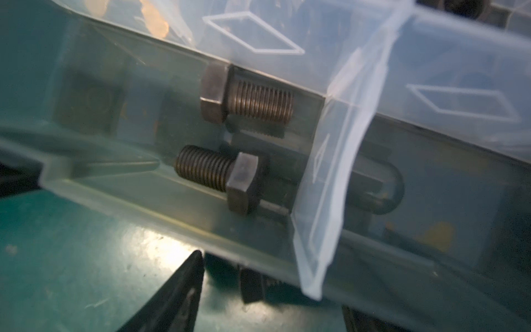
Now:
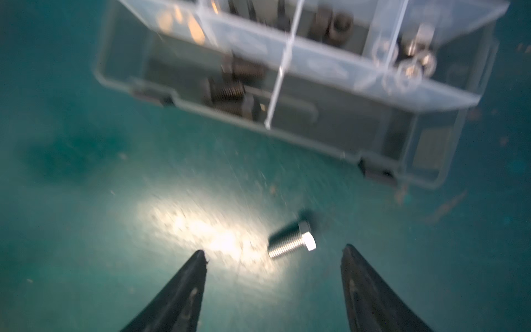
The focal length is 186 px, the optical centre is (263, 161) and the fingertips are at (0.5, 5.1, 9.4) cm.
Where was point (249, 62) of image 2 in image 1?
[259, 78]
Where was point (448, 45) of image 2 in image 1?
out of view
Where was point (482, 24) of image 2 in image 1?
out of view
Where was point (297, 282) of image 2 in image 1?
out of view
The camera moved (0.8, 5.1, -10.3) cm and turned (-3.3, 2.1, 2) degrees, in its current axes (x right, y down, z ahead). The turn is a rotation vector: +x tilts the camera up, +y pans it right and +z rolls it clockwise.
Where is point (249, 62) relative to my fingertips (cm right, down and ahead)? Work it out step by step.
Match in image 1: (259, 78)
Lens distortion: small
Corrected for the turn = (259, 78) rotated by (3.3, -2.1, -2) degrees = (249, 65)
Disparity in y = 65 - 62 = 3 px, too small to triangulate
Depth by eye ≈ 18.4 cm
Right of the camera ≈ -1.5 cm
Down from the camera ≈ -9.1 cm
From the fingertips = (right, down, depth) - fingertips = (-1.5, -9.1, 18.4) - (0.5, 5.1, 9.4) = (-2.0, -14.2, 9.0) cm
Between the fingers? no
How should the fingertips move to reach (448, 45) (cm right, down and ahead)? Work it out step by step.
Match in image 1: out of view, so can't triangulate
Depth by eye ≈ 17.6 cm
Right of the camera ≈ 17.5 cm
Down from the camera ≈ -10.2 cm
From the fingertips = (right, down, depth) - fingertips = (17.5, -10.2, 17.6) - (0.5, 5.1, 9.4) = (17.0, -15.3, 8.2) cm
Between the fingers? no
